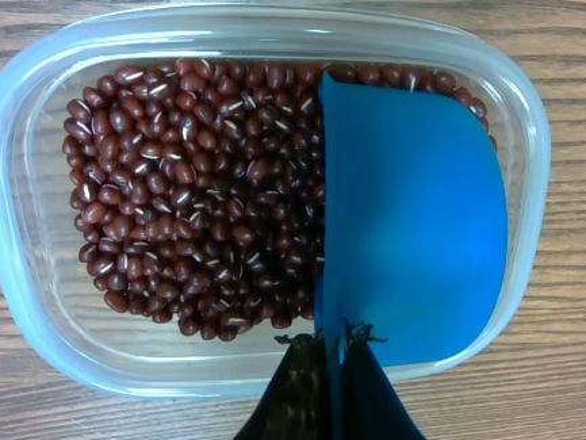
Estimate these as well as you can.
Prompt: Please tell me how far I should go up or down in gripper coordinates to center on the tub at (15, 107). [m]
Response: Up: 0.047 metres

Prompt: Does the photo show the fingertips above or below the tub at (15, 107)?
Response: Below

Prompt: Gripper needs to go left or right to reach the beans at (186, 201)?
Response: Left

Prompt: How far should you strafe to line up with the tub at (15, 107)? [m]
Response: Left: 0.079 metres

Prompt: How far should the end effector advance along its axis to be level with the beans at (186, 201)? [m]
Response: 0.050 metres

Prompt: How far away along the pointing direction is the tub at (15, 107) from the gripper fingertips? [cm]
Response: 3.3 centimetres

